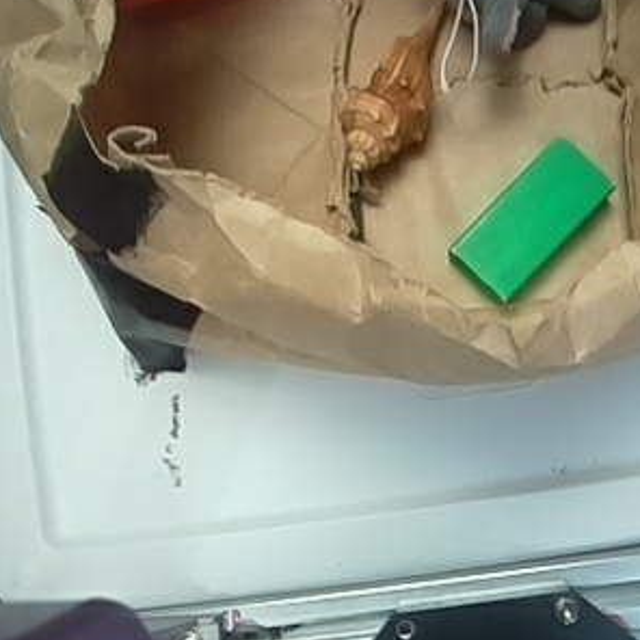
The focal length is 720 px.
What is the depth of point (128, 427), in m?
0.285
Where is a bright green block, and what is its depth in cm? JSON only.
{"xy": [558, 193], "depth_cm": 26.5}
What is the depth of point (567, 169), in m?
0.265
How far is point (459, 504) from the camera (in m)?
0.277
